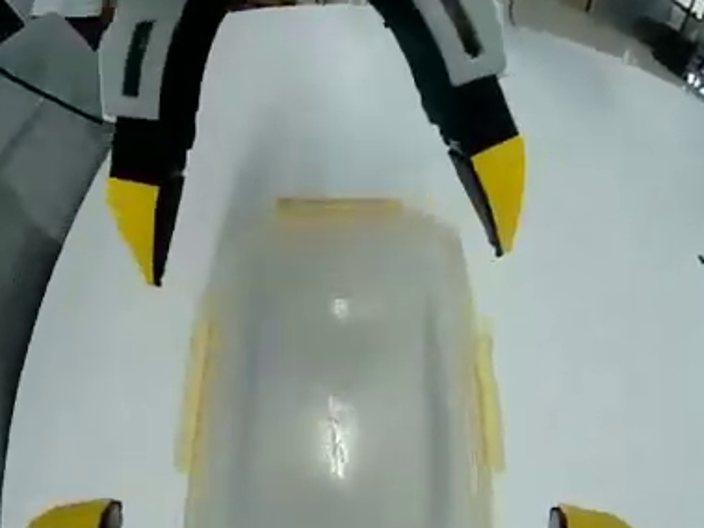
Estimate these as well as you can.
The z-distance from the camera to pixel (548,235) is 274 mm.
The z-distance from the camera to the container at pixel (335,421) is 195 mm.
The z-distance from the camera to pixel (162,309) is 228 mm.
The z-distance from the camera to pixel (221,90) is 376 mm.
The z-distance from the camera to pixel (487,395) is 205 mm.
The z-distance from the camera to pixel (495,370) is 213 mm.
